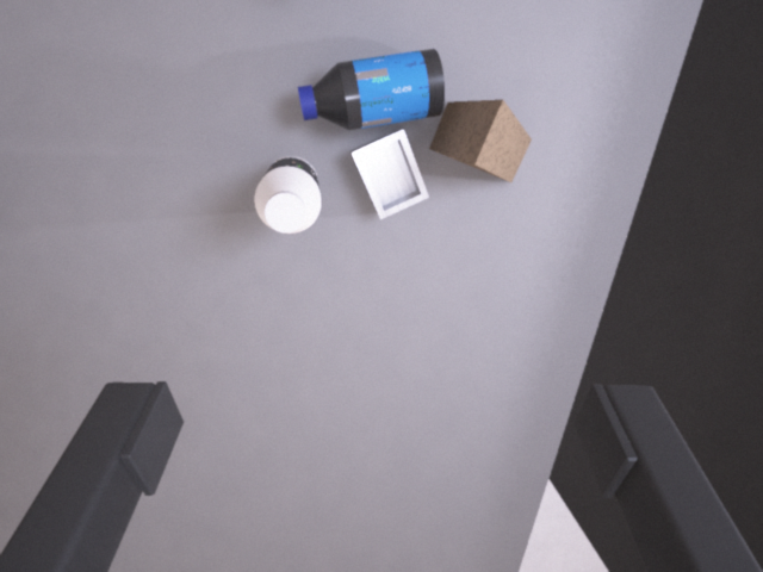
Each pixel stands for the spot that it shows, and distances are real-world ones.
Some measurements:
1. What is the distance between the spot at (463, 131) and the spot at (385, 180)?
About 0.112 meters.
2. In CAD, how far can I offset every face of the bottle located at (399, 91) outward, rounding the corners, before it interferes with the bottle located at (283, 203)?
About 0.037 meters.
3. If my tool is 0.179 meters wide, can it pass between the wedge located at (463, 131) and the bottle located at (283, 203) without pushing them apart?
No.
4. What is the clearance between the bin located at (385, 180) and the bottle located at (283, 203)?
About 0.042 meters.
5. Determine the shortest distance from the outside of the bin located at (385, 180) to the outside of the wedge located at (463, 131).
About 0.023 meters.
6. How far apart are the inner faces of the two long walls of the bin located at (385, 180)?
About 0.043 meters.
